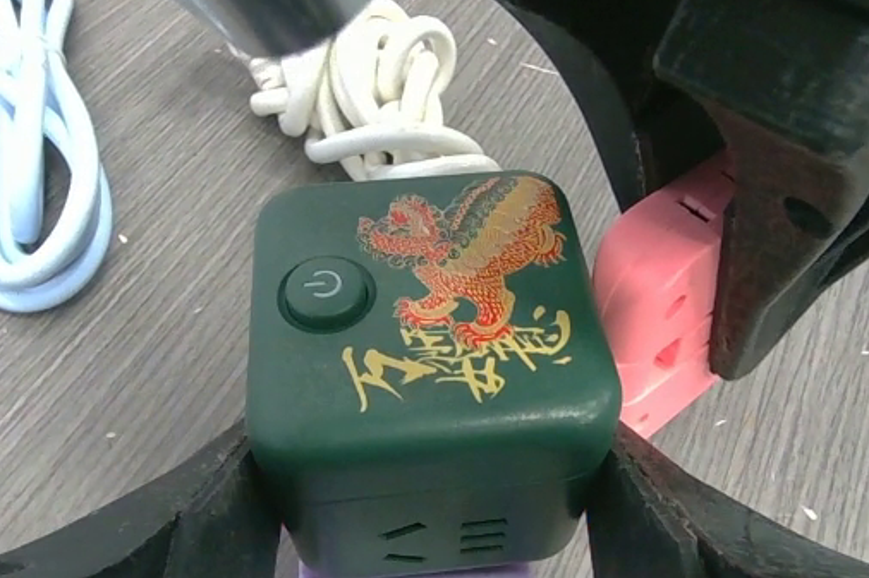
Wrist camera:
From the camera's view, which side of the dark green socket cube at (433,407) should I push, right or left, to slide it toward the pink plug?
Answer:
left
To find the pink plug in the image after spotting the dark green socket cube at (433,407), should I look left or right?
Answer:
right
